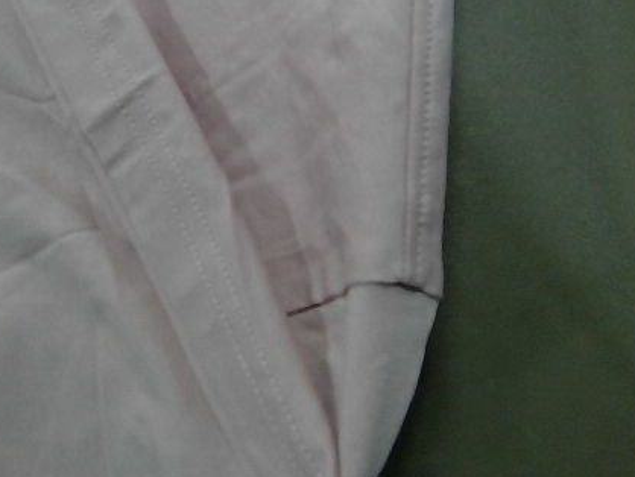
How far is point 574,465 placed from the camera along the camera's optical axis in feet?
0.657

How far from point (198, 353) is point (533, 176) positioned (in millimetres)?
103

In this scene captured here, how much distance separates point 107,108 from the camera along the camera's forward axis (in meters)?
0.194

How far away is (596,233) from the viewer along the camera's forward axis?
196 millimetres

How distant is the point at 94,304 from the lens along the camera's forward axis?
200mm

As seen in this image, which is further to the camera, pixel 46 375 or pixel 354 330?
pixel 46 375

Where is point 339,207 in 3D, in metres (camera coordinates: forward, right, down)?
(0.194, 0.006, -0.009)

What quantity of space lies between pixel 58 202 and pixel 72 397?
0.057m

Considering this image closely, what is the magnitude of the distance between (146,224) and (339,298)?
0.187 feet

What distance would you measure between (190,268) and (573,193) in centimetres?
10.6

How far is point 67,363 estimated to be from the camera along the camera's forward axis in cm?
20.2

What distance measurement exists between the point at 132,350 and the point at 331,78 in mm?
95

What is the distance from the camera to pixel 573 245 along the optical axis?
197 mm

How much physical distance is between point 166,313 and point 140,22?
0.270 feet

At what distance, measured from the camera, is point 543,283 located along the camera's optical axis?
198 mm

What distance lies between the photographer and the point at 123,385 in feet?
0.652

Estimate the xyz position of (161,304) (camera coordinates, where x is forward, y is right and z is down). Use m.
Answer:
(0.196, -0.044, 0.018)

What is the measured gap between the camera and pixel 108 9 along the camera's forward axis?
0.631ft

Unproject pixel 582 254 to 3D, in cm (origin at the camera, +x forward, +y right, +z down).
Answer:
(19.7, 7.2, 0.4)
